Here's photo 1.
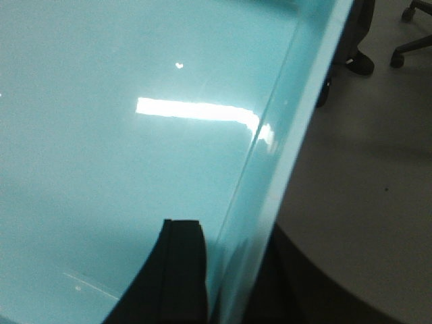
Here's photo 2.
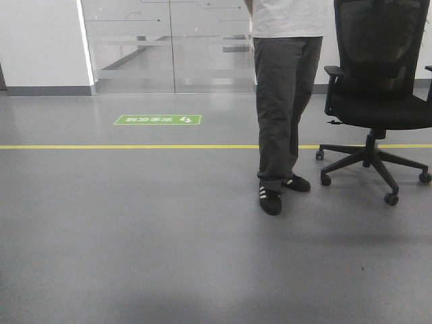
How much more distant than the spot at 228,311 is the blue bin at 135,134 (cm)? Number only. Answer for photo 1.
10.7
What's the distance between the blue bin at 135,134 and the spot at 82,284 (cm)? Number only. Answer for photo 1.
8.6
